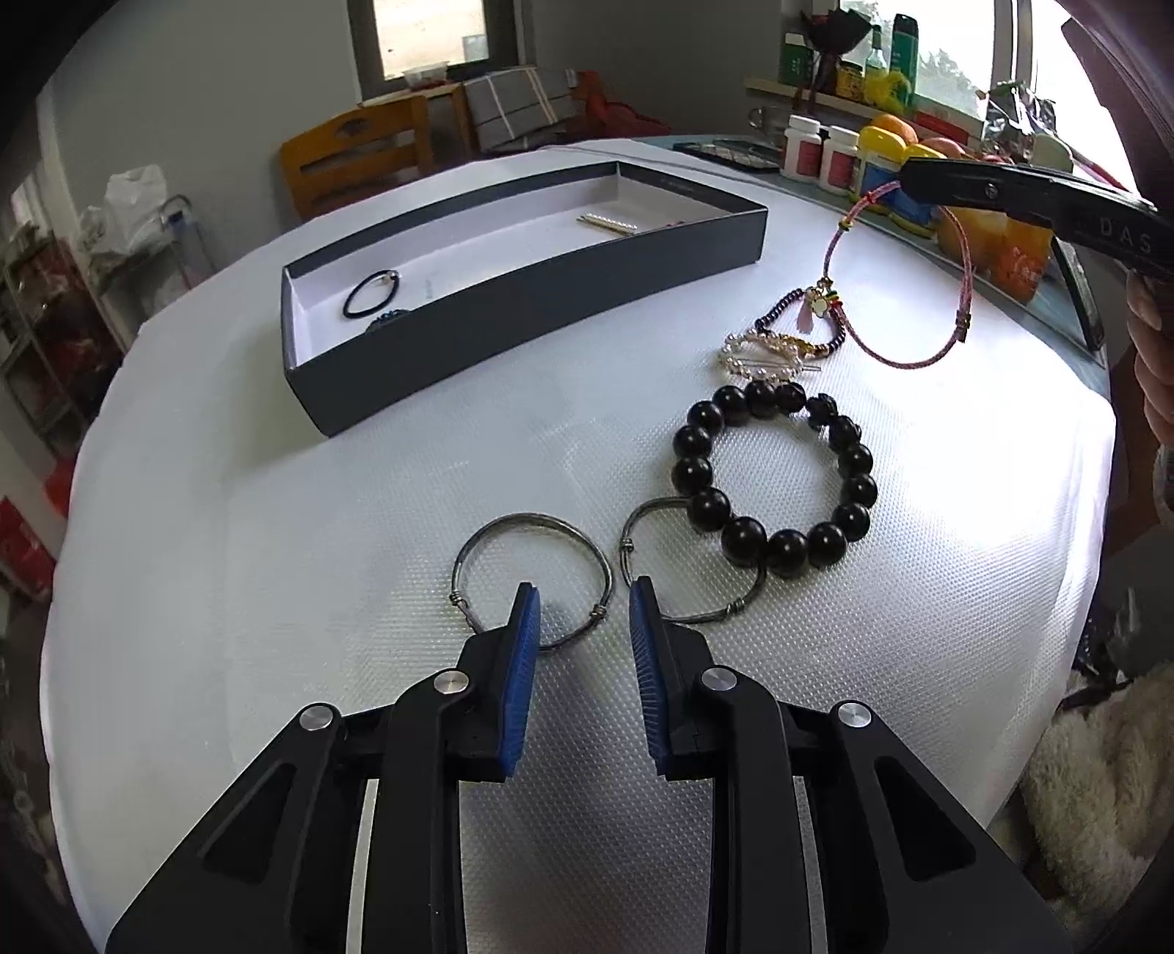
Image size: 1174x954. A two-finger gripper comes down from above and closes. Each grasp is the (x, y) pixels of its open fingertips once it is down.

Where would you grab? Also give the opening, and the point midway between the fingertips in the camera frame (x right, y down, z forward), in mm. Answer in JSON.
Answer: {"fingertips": [[754, 605], [767, 511]], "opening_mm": 35, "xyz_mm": [56, 22, 136]}

